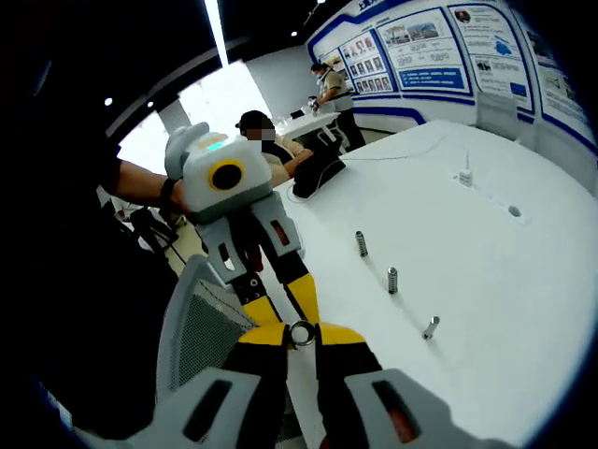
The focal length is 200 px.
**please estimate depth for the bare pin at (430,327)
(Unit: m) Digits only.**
0.189

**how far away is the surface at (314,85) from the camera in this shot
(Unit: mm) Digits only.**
3719

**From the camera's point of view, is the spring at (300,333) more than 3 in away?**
Yep

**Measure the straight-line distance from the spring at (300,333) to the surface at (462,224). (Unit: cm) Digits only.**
40.7

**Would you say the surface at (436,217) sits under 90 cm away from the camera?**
Yep

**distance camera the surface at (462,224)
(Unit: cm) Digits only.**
31.5

